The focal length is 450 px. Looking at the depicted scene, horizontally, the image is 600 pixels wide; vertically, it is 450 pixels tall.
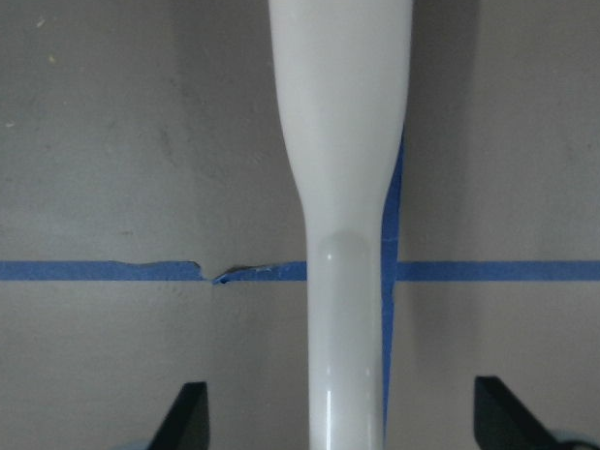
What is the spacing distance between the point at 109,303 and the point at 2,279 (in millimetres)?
51

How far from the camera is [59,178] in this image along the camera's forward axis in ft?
0.631

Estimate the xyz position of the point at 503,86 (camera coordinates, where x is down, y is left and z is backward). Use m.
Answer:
(-0.053, -0.078, -0.172)

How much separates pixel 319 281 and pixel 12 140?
145 millimetres

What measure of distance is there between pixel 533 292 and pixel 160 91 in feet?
0.599

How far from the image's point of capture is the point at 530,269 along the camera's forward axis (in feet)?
0.650

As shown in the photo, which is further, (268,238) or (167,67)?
(268,238)

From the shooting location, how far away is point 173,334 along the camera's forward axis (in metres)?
0.218

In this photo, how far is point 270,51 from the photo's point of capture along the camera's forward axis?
6.75 inches

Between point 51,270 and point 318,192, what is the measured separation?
145 millimetres

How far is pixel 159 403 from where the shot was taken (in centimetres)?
23.3

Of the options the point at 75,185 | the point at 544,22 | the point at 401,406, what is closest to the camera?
the point at 544,22

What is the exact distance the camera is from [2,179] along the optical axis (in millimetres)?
194

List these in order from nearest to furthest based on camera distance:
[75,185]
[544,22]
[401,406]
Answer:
[544,22], [75,185], [401,406]

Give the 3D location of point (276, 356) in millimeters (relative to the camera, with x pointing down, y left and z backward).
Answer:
(65, 11, -220)

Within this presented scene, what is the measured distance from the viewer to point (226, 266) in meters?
0.204

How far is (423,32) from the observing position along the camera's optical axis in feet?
0.545

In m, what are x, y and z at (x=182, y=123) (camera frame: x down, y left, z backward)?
(-0.041, 0.047, -0.182)

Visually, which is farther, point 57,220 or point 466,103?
point 57,220

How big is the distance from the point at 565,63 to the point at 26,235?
9.23 inches

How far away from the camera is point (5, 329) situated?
0.723 ft

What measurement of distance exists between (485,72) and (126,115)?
141 mm

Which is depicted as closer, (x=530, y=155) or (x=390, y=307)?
(x=530, y=155)
